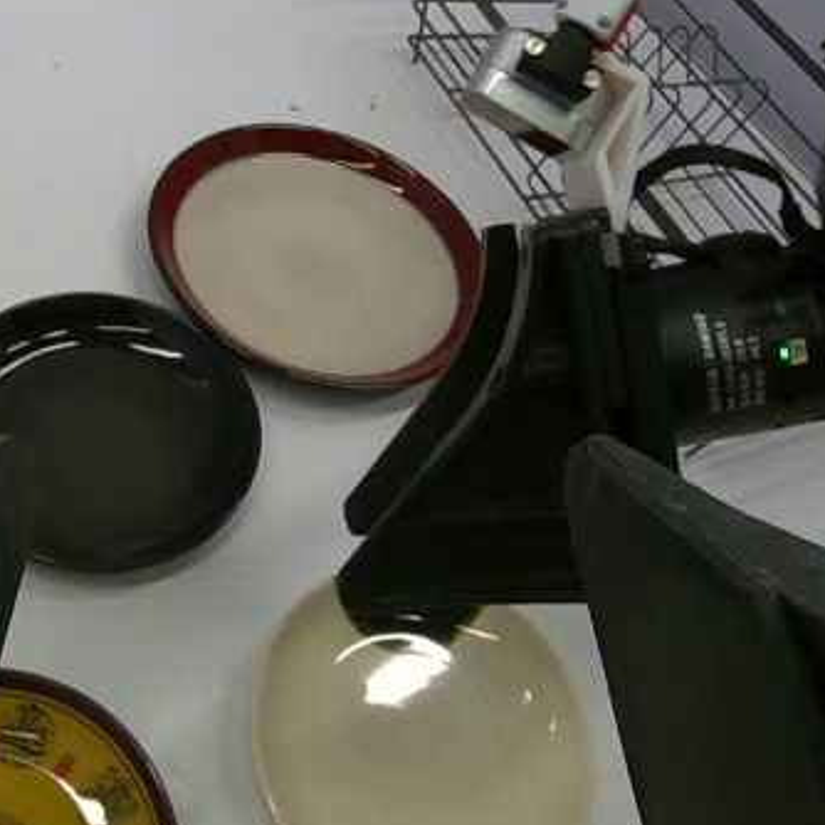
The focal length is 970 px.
**In a straight line, how far is the plate at (300,240) from the fingertips?**
It measures 427 mm.

